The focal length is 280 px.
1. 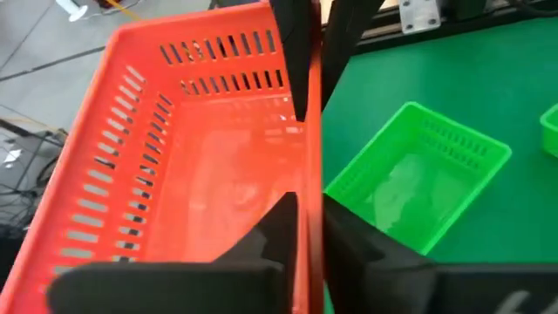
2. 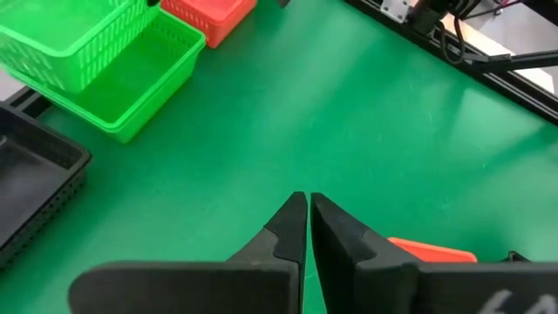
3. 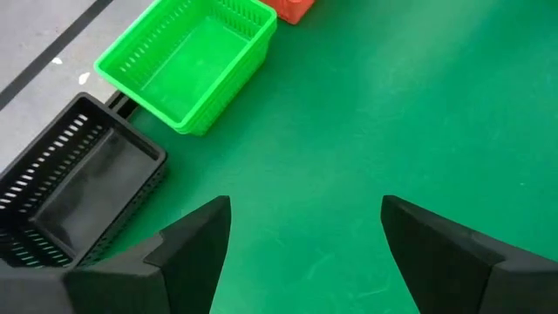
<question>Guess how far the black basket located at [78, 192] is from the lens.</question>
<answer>In camera coordinates, the black basket located at [78, 192] has a depth of 11.9 inches.</answer>
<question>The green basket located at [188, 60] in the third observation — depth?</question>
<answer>Looking through the camera, the green basket located at [188, 60] in the third observation is about 13.1 inches away.</answer>
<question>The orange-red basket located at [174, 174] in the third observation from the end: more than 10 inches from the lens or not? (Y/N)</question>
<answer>N</answer>
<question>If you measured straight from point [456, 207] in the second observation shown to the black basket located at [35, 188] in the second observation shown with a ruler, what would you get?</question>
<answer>Going straight from point [456, 207] in the second observation shown to the black basket located at [35, 188] in the second observation shown covers 20.0 inches.</answer>
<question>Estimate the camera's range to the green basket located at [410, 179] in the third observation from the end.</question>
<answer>The z-distance from the camera to the green basket located at [410, 179] in the third observation from the end is 13.1 inches.</answer>
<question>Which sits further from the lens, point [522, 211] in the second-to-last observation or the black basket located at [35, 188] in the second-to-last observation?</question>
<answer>Checking the black basket located at [35, 188] in the second-to-last observation against point [522, 211] in the second-to-last observation, the farther from the camera turns out to be point [522, 211] in the second-to-last observation.</answer>
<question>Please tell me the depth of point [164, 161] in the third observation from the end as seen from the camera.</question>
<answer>The camera sees point [164, 161] in the third observation from the end at a depth of 8.1 inches.</answer>
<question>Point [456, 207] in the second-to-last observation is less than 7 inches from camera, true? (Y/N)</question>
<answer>N</answer>
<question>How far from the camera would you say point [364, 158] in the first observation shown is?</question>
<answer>The camera sees point [364, 158] in the first observation shown at a depth of 12.5 inches.</answer>
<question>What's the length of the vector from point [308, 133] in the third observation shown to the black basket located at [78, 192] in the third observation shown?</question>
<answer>distance from point [308, 133] in the third observation shown to the black basket located at [78, 192] in the third observation shown is roughly 10.2 inches</answer>
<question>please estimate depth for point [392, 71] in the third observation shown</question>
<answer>Point [392, 71] in the third observation shown sits 13.4 inches from the camera.</answer>
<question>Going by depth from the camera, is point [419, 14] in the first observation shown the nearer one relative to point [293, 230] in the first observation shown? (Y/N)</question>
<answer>N</answer>
